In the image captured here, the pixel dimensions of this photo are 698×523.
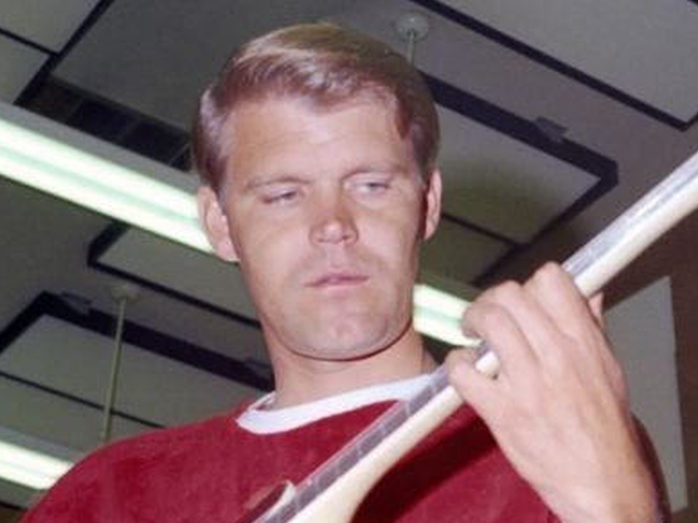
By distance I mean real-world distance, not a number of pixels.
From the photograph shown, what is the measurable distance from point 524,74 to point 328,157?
3.65 meters

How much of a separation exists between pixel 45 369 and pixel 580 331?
540cm

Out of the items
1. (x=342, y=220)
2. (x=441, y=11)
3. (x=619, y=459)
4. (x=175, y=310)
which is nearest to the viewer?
(x=619, y=459)

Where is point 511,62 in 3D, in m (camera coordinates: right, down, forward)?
(0.44, -0.54, 5.28)

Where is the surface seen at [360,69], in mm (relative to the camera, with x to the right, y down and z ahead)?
(11, -174, 1782)

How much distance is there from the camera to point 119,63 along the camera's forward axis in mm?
5452

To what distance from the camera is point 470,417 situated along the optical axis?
1.55m

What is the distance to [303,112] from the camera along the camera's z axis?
177cm

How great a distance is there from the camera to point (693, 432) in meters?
5.53

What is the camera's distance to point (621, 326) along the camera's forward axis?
20.0ft

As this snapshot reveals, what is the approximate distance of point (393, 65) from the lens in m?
1.81

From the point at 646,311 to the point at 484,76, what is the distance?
3.45ft

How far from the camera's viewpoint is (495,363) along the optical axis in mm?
1325

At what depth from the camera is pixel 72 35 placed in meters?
5.29

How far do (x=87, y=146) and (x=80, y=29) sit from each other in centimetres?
105

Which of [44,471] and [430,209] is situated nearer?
[430,209]

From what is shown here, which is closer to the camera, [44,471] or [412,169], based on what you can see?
[412,169]

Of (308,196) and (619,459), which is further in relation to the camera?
(308,196)

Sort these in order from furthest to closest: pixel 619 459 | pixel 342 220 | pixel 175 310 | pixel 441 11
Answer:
pixel 175 310
pixel 441 11
pixel 342 220
pixel 619 459

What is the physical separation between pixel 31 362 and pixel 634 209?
209 inches

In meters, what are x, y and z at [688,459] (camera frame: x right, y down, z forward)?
(0.97, 0.57, 5.52)

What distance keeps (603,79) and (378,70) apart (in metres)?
3.57

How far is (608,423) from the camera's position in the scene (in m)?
1.28
